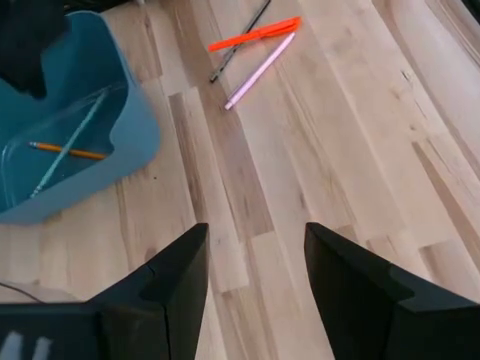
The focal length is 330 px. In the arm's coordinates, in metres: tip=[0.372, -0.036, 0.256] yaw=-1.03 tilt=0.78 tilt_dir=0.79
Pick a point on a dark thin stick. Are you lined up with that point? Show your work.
Dark thin stick: at (224, 65)
Where the gripper would land if lowered straight down: (298, 289)
Gap right in the picture ≈ -0.080 m
Gap up in the picture ≈ 0.304 m
Picture right, in the arm's axes = (cos(yaw), sin(yaw)) = (cos(-1.03), sin(-1.03)) = (0.515, -0.857)
Picture up, in the arm's axes = (-sin(yaw), cos(yaw)) = (0.857, 0.515)
Move = gap right × picture right + gap up × picture up = -0.080 × (0.515, -0.857) + 0.304 × (0.857, 0.515) = (0.219, 0.225) m
New position = tip + move = (0.372, -0.036) + (0.219, 0.225) = (0.591, 0.189) m
Length of the move = √(0.219² + 0.225²) = 0.314 m
Lined up (within 0.02 m)? 0.314 ≥ 0.02, so no
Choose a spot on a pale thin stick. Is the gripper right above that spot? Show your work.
Pale thin stick: at (261, 69)
Where the gripper would land if lowered straight down: (298, 289)
Gap right in the picture ≈ -0.028 m
Gap up in the picture ≈ 0.286 m
Picture right, in the arm's axes = (cos(yaw), sin(yaw)) = (cos(-1.03), sin(-1.03)) = (0.515, -0.857)
Picture up, in the arm's axes = (-sin(yaw), cos(yaw)) = (0.857, 0.515)
Move = gap right × picture right + gap up × picture up = -0.028 × (0.515, -0.857) + 0.286 × (0.857, 0.515) = (0.231, 0.171) m
New position = tip + move = (0.372, -0.036) + (0.231, 0.171) = (0.603, 0.135) m
Length of the move = √(0.231² + 0.171²) = 0.287 m
Lined up (within 0.02 m)? 0.287 ≥ 0.02, so no
